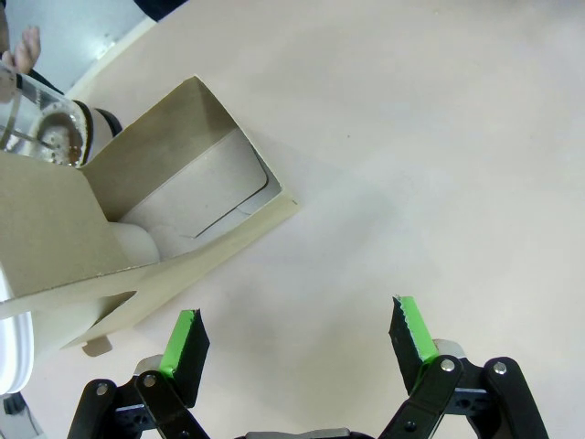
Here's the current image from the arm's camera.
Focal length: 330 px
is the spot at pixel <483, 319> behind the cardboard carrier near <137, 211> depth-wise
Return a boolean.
false
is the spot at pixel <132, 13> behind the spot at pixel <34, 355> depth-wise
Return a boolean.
true
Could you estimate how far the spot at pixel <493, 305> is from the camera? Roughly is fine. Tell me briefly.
In this image, the depth of the spot at pixel <493, 305> is roughly 22 cm.
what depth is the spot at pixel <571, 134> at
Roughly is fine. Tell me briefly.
The spot at pixel <571, 134> sits 21 cm from the camera.
